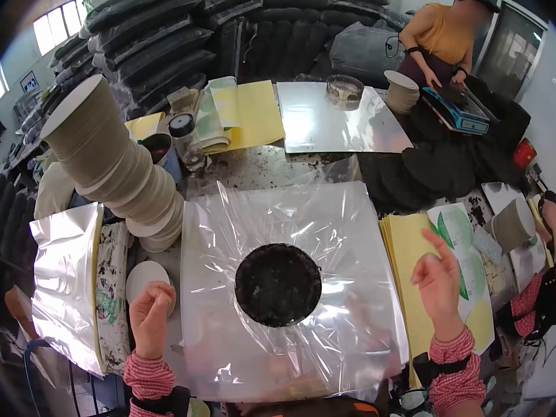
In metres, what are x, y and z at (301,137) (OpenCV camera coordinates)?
(0.077, -0.240, 0.693)

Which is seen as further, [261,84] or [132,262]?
[261,84]

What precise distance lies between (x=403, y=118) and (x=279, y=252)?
2.628ft

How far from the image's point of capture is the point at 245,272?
42.8cm

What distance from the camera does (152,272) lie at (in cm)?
45.8

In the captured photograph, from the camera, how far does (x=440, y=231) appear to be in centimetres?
49.4

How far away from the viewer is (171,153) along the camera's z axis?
21.86 inches

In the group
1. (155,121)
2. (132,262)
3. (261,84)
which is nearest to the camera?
(132,262)

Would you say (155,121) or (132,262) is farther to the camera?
(155,121)

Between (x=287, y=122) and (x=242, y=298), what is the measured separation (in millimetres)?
609

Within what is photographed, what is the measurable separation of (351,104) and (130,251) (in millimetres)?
1025

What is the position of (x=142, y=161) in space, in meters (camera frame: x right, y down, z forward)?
(-0.272, -0.096, 0.360)

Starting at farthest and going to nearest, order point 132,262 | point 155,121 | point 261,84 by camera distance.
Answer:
point 261,84, point 155,121, point 132,262

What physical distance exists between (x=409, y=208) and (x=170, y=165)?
0.733m

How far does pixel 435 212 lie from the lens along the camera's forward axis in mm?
531

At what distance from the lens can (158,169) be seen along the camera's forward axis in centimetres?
44.5

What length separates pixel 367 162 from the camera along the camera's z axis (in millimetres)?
637

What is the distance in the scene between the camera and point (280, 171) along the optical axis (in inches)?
25.54

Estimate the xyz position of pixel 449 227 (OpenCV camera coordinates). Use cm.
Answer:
(52.0, 5.2, 49.8)

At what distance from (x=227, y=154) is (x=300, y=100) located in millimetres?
419

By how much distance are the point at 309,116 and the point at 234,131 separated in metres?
0.296

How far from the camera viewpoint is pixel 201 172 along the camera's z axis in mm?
661
